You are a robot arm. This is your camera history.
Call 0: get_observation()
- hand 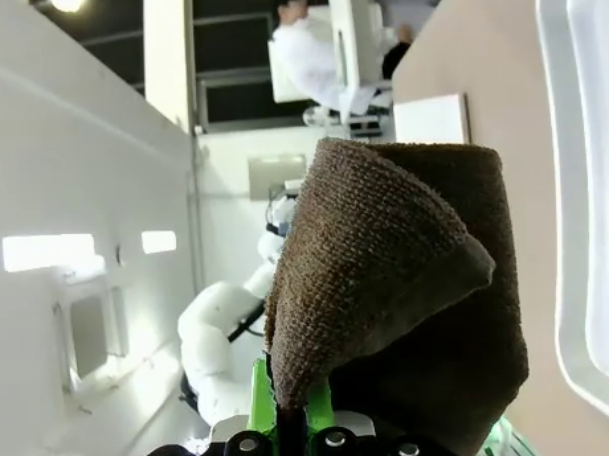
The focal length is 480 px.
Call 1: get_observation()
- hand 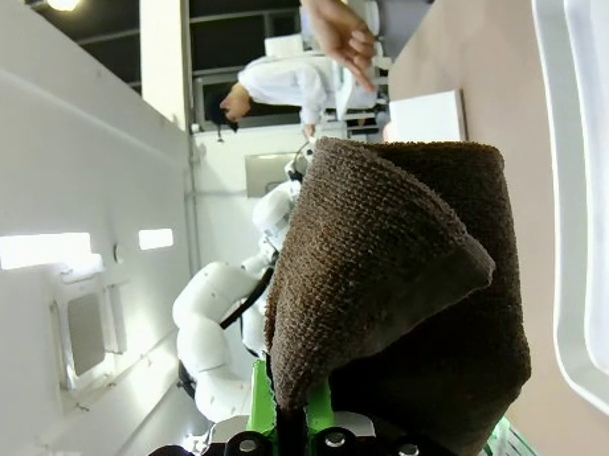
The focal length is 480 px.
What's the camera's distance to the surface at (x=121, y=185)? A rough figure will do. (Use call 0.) The distance between the lens and the surface at (x=121, y=185) is 3.9 m.
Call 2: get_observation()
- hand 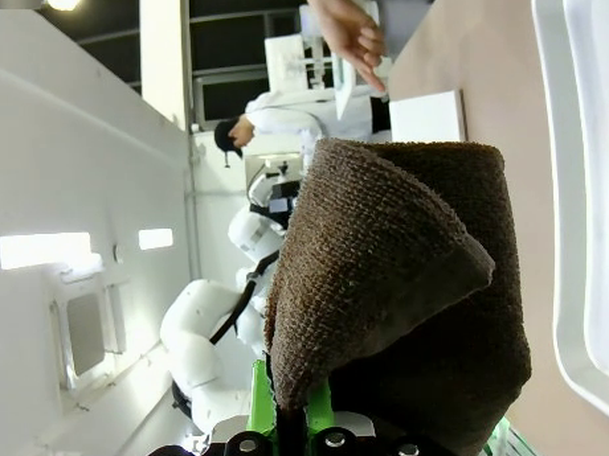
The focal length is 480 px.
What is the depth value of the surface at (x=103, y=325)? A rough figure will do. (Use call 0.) Relative to the camera, the surface at (x=103, y=325) sits at a depth of 3.2 m.
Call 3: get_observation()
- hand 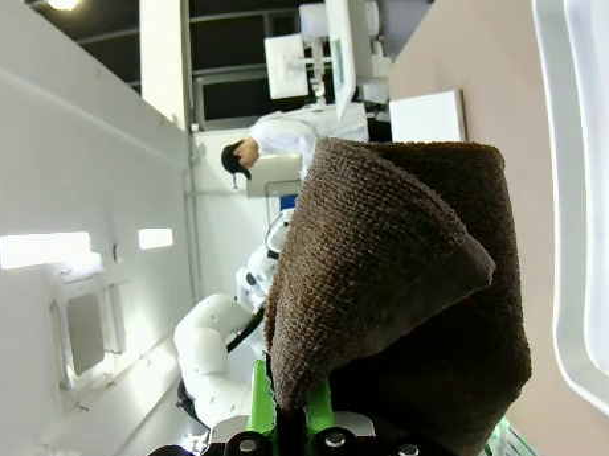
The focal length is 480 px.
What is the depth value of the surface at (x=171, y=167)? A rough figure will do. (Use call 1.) Along the camera's viewing axis, the surface at (x=171, y=167) is 5.6 m out.
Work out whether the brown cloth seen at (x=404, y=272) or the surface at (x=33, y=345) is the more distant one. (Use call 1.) Comparing the brown cloth seen at (x=404, y=272) with the surface at (x=33, y=345), the object at greater depth is the surface at (x=33, y=345).
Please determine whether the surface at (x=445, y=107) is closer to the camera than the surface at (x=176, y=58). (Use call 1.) yes
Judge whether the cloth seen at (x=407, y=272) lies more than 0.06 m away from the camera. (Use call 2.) yes
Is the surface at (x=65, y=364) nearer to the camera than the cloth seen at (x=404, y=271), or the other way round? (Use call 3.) When the cloth seen at (x=404, y=271) and the surface at (x=65, y=364) are compared by distance to the camera, the closer is the cloth seen at (x=404, y=271).
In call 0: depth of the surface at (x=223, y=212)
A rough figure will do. Measured from the camera, the surface at (x=223, y=212) is 6.3 m away.
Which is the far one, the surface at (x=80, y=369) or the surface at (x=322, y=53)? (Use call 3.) Of the surface at (x=80, y=369) and the surface at (x=322, y=53), the camera is farther from the surface at (x=322, y=53).
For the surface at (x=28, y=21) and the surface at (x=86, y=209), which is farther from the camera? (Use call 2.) Measured from the camera, the farther of the surface at (x=28, y=21) and the surface at (x=86, y=209) is the surface at (x=86, y=209).
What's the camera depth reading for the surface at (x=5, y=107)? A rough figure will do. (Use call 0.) The range from the camera to the surface at (x=5, y=107) is 2.2 m.
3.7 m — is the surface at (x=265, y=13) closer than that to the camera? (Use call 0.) no
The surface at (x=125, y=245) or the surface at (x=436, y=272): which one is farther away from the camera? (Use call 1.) Of the two, the surface at (x=125, y=245) and the surface at (x=436, y=272), the farther is the surface at (x=125, y=245).
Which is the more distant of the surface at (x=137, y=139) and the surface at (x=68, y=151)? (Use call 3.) Seen from the camera, of the surface at (x=137, y=139) and the surface at (x=68, y=151) the further one is the surface at (x=137, y=139).
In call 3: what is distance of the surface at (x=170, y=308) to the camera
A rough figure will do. The surface at (x=170, y=308) has a depth from the camera of 4.9 m.
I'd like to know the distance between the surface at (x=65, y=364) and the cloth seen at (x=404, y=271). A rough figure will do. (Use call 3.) distance from the surface at (x=65, y=364) to the cloth seen at (x=404, y=271) is roughly 3.0 m
